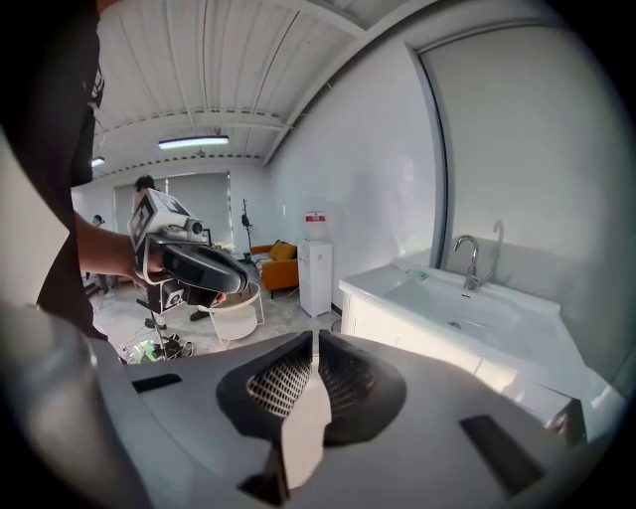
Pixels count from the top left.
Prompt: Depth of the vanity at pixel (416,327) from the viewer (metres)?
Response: approximately 0.408 m

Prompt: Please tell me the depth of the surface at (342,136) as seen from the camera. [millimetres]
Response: approximately 1197 mm

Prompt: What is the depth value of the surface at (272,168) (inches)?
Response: approximately 130.7 in

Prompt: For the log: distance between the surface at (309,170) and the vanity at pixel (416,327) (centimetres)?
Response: approximately 199.7 cm

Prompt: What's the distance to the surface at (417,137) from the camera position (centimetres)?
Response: approximately 65.8 cm

